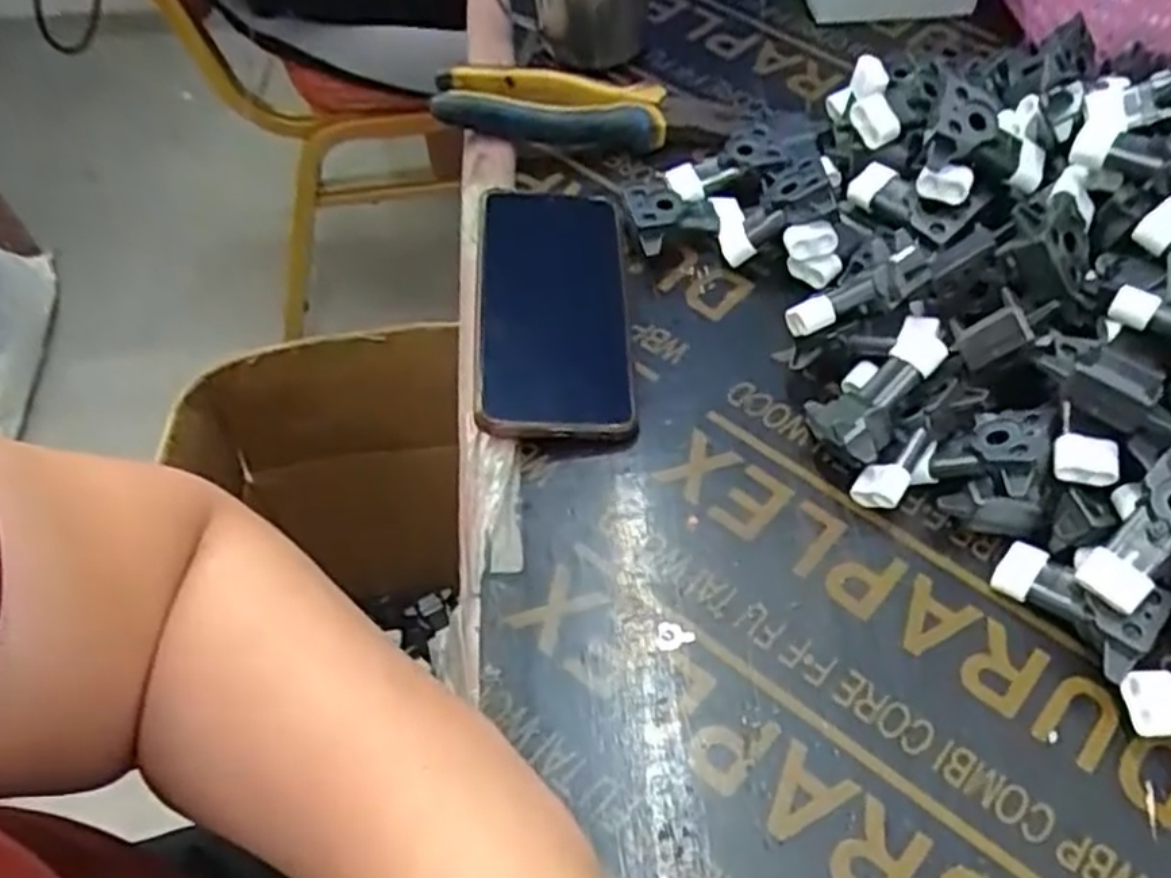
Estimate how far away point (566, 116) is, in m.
0.500
